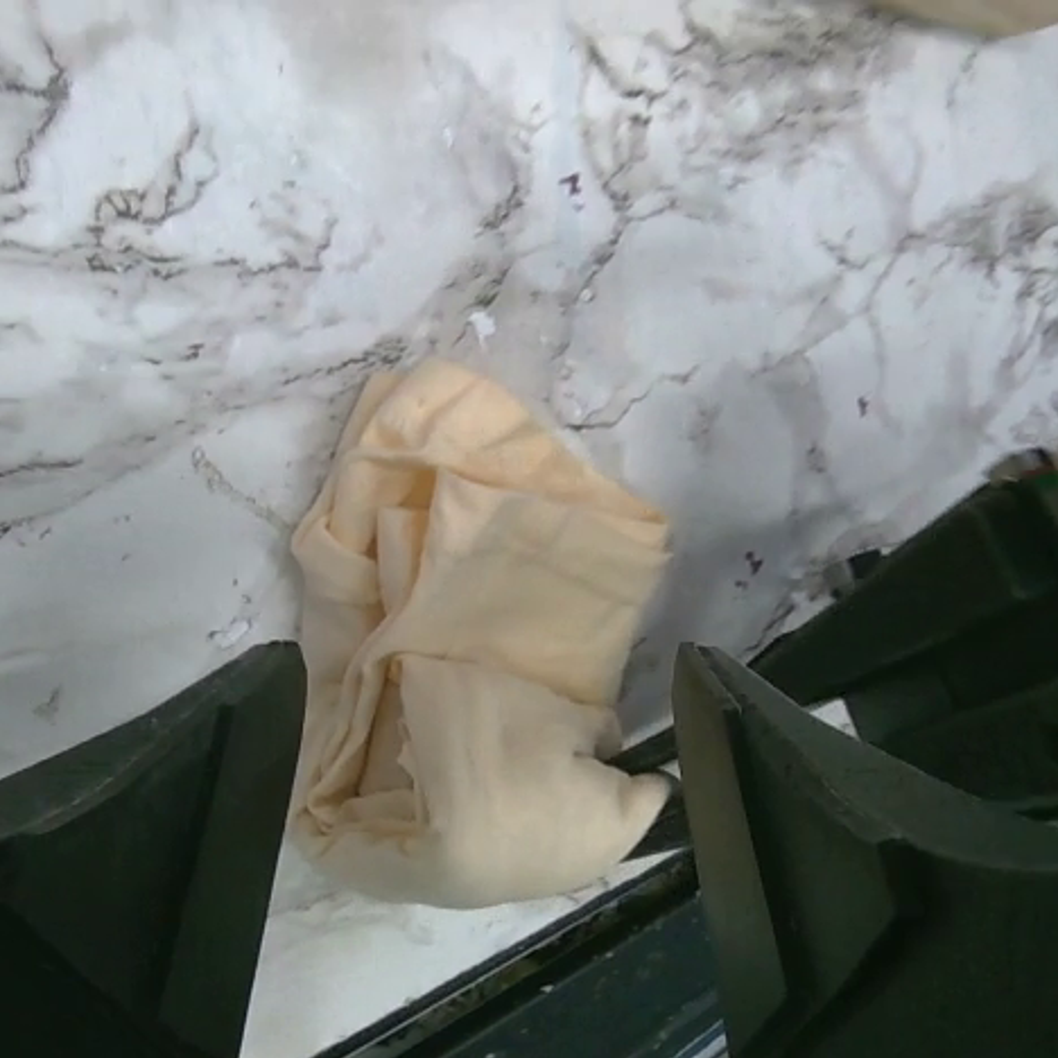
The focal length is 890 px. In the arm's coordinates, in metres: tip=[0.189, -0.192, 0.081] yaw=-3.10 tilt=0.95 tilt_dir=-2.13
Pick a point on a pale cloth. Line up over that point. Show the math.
Pale cloth: pixel (482, 575)
Going straight down, the gripper lands at: (318, 605)
Gap right in the picture ≈ 0.028 m
Gap up in the picture ≈ 0.007 m
Picture right, in the arm's axes = (cos(yaw), sin(yaw)) = (cos(-3.10), sin(-3.10)) = (-0.999, -0.042)
Picture up, in the arm's axes = (-sin(yaw), cos(yaw)) = (0.042, -0.999)
Move = gap right · picture right + gap up · picture up = 0.028 · (-0.999, -0.042) + 0.007 · (0.042, -0.999) = (-0.028, -0.008) m
New position = tip + move = (0.189, -0.192) + (-0.028, -0.008) = (0.161, -0.200) m
Distance to move = √((-0.028)² + (-0.008)²) = 0.029 m
Lined up already (within 0.02 m)? 0.029 ≥ 0.02, so no
